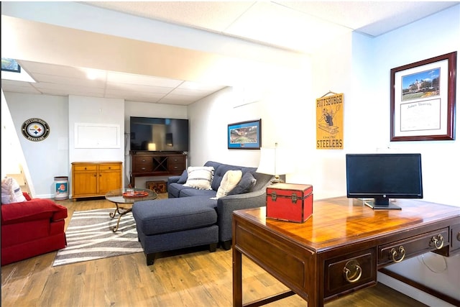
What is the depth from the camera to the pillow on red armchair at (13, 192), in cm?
288.1
